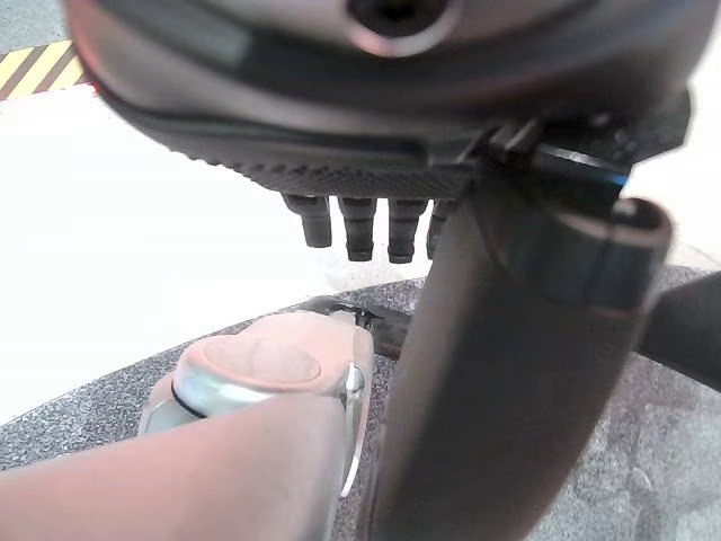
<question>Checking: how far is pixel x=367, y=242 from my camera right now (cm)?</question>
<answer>19.5 centimetres</answer>
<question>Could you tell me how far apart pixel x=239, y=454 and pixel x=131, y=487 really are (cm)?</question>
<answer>3.5 centimetres</answer>
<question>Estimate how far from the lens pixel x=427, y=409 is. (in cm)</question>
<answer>6.7 centimetres</answer>
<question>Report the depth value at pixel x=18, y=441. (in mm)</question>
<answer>435 millimetres</answer>
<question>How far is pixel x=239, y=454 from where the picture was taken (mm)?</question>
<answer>120 millimetres</answer>
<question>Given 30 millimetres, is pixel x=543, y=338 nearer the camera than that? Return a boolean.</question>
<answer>False</answer>
